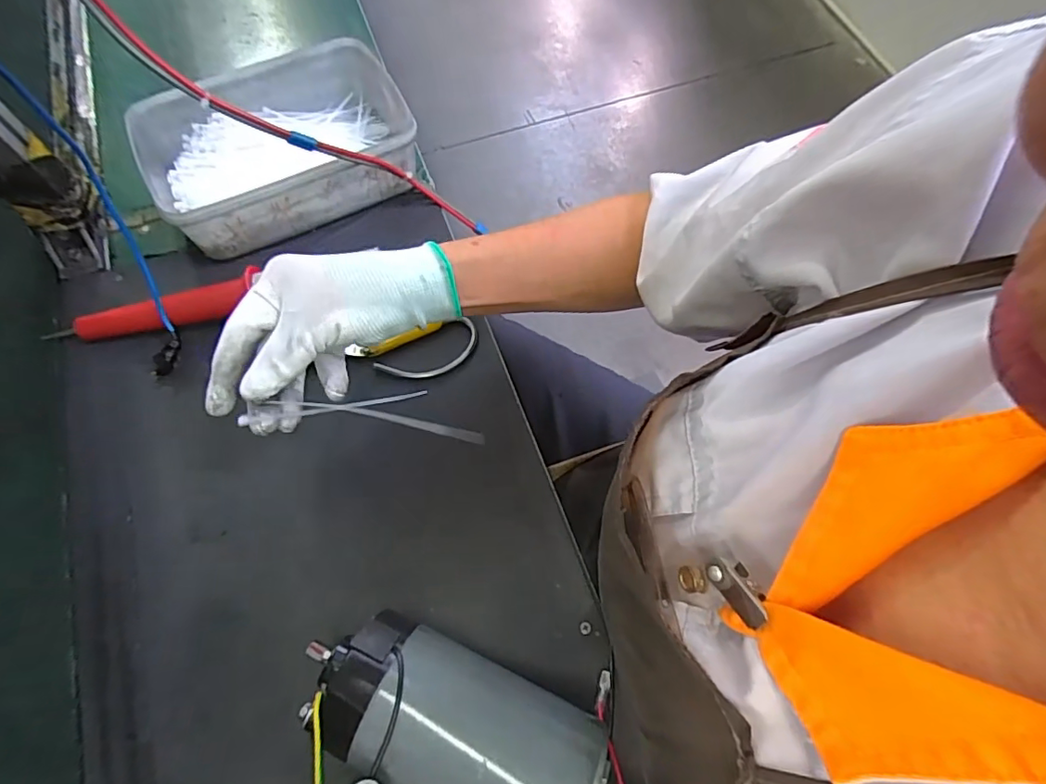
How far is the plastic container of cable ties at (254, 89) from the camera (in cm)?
50.3
